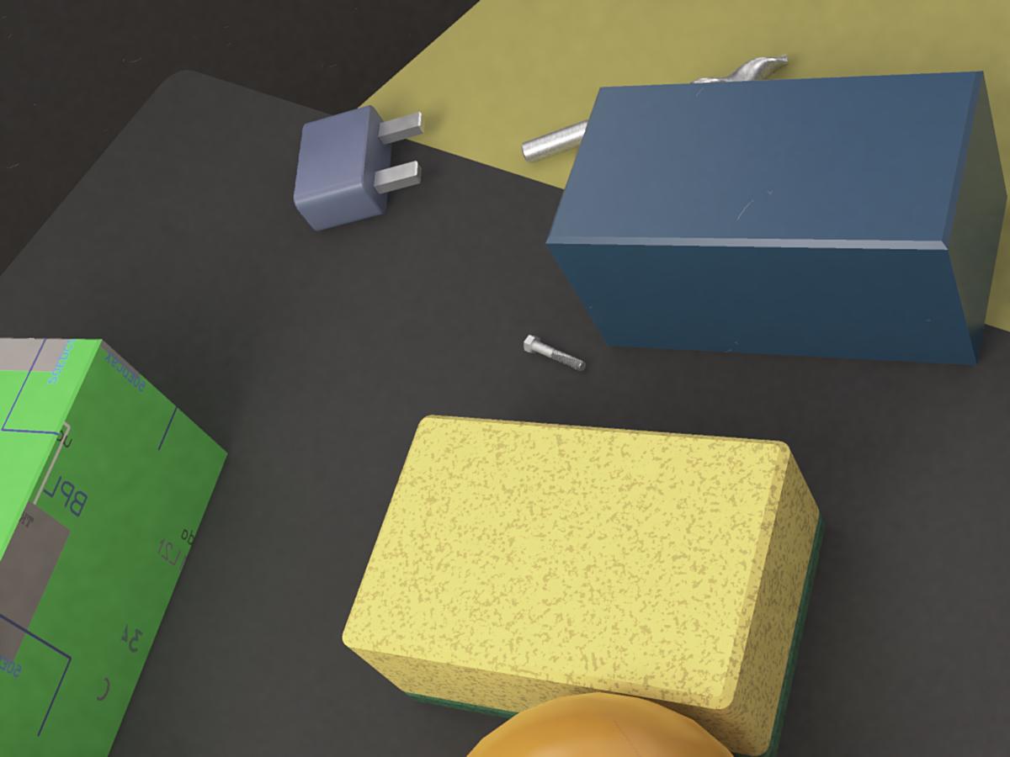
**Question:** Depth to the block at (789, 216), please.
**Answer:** 34.6 cm

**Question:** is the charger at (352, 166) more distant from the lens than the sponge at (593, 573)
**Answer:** Yes

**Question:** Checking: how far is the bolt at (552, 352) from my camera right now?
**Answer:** 41.6 cm

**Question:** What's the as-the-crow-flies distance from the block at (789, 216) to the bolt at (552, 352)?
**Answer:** 9.4 cm

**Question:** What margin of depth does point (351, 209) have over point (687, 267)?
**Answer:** 11.1 cm

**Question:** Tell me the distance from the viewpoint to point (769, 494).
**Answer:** 32.2 cm

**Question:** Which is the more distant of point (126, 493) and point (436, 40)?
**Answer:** Point (436, 40)

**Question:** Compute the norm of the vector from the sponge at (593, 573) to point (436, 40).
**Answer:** 25.5 cm

